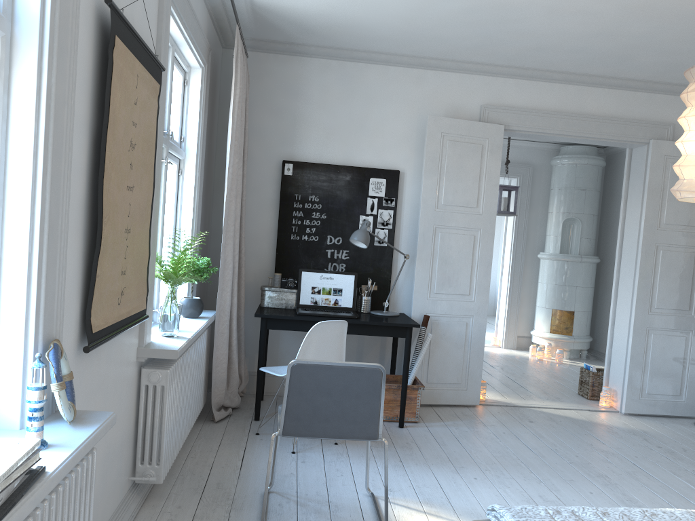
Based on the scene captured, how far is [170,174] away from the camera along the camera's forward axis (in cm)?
377

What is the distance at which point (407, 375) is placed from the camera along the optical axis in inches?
169

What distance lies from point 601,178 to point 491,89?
3.52 m

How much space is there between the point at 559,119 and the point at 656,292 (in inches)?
66.2

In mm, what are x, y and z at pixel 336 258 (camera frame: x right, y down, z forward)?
(-91, -109, 4881)

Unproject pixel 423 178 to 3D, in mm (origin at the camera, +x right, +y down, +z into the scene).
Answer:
(602, -743, 4784)

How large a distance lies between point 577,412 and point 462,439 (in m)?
1.51

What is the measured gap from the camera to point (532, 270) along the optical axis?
822cm

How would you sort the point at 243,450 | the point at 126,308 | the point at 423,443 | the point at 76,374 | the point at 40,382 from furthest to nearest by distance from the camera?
1. the point at 423,443
2. the point at 243,450
3. the point at 126,308
4. the point at 76,374
5. the point at 40,382

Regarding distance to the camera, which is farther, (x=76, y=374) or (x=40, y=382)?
(x=76, y=374)

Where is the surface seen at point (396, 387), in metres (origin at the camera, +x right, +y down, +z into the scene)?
(0.36, 0.85, 4.41)

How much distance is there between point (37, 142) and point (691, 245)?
16.9 ft

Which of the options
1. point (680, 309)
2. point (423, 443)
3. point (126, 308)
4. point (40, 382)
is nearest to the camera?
point (40, 382)

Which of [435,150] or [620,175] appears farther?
[620,175]

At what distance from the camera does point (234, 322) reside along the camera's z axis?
4193mm

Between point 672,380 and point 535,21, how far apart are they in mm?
3261

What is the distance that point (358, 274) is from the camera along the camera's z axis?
491 cm

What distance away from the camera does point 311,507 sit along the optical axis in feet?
9.64

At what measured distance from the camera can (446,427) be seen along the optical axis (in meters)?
4.41

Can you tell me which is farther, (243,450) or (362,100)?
(362,100)

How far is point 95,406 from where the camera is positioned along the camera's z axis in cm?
220

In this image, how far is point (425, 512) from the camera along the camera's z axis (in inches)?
118

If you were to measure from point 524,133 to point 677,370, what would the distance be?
2415 millimetres
